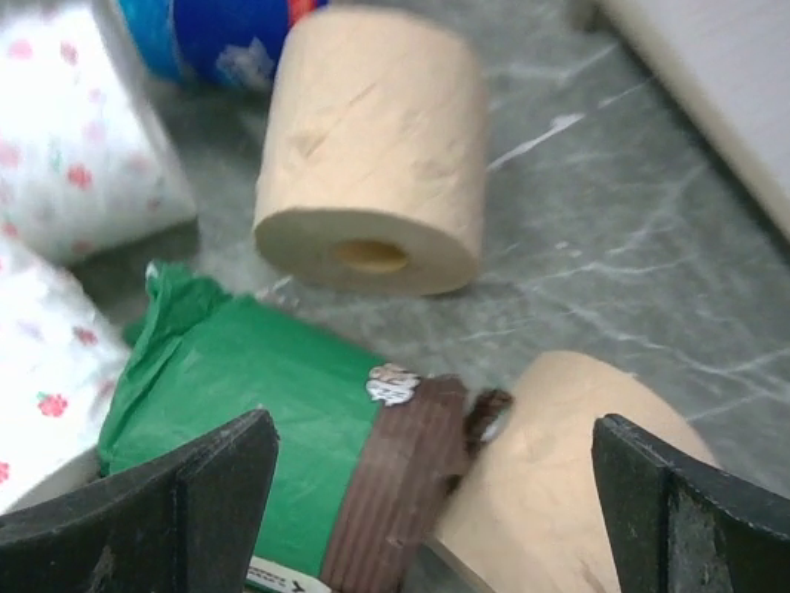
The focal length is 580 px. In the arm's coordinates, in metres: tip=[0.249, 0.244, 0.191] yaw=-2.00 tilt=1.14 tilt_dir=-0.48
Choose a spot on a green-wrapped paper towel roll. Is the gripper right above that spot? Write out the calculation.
Green-wrapped paper towel roll: pixel (374, 448)
Spot straight below the gripper: (425, 446)
Error right in the image ≈ -0.020 m
Error up in the image ≈ 0.000 m
Image right, in the arm's axes = (cos(yaw), sin(yaw)) = (cos(-2.00), sin(-2.00)) = (-0.416, -0.909)
Image up, in the arm's axes = (-sin(yaw), cos(yaw)) = (0.909, -0.416)
Move = error right × image right + error up × image up = -0.020 × (-0.416, -0.909) + 0.000 × (0.909, -0.416) = (0.008, 0.018) m
Target = tip + move = (0.249, 0.244) + (0.008, 0.018) = (0.257, 0.262) m
Distance to move = √(0.008² + 0.018²) = 0.01970 m
Lined up (within 0.02 m)? 0.01970 < 0.02, so yes
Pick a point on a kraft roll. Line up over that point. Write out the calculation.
Kraft roll: pixel (371, 184)
Spot straight below the gripper: (425, 446)
Error right in the image ≈ -0.026 m
Error up in the image ≈ 0.114 m
Image right, in the arm's axes = (cos(yaw), sin(yaw)) = (cos(-2.00), sin(-2.00)) = (-0.416, -0.909)
Image up, in the arm's axes = (-sin(yaw), cos(yaw)) = (0.909, -0.416)
Move = error right × image right + error up × image up = -0.026 × (-0.416, -0.909) + 0.114 × (0.909, -0.416) = (0.114, -0.024) m
Target = tip + move = (0.249, 0.244) + (0.114, -0.024) = (0.363, 0.220) m
Distance to move = √(0.114² + (-0.024)²) = 0.116 m
Lined up before moving (within 0.02 m)? 0.116 ≥ 0.02, so no
